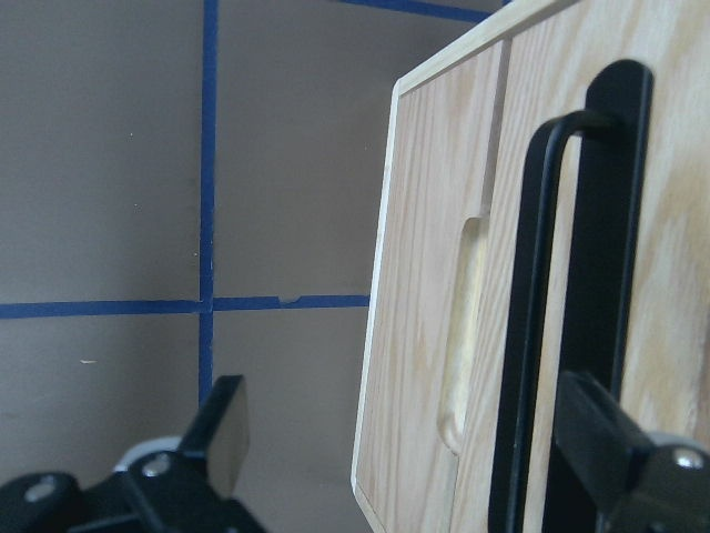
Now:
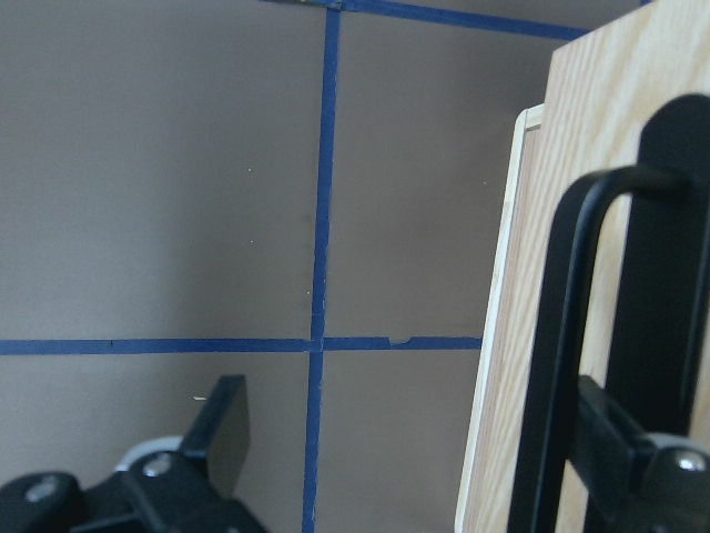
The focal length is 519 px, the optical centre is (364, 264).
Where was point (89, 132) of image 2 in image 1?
out of view
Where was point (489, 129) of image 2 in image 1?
[367, 98]
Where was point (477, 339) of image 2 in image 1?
[362, 296]
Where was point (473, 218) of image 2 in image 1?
[355, 182]
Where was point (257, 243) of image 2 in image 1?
[142, 206]
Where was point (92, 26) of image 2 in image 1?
out of view
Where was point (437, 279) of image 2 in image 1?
[323, 240]
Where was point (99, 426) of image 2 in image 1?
out of view
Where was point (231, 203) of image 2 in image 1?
[113, 167]
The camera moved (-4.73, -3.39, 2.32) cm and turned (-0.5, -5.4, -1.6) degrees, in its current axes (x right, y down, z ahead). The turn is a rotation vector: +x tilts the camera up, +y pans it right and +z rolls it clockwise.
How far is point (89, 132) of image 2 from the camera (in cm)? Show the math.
Same point in image 1: out of view, so can't triangulate
Estimated depth ≈ 33.1 cm
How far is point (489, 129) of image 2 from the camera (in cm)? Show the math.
Same point in image 1: (367, 98)
Lens distortion: small
Corrected for the turn = (367, 98) rotated by (0.5, 5.4, 1.6) degrees = (421, 93)
Disparity in x = 421 − 489 = -68 px
Pixels from centre = 421 − 364 = 57 px
Depth = (focal length × move right − pixels from centre × move ahead) ÷ disparity = (519 × (-4.73) − 57 × 2.32) ÷ (-68) = (-2454.87 − 132.24) ÷ (-68) = -2587.11 ÷ (-68) = 38.0 cm
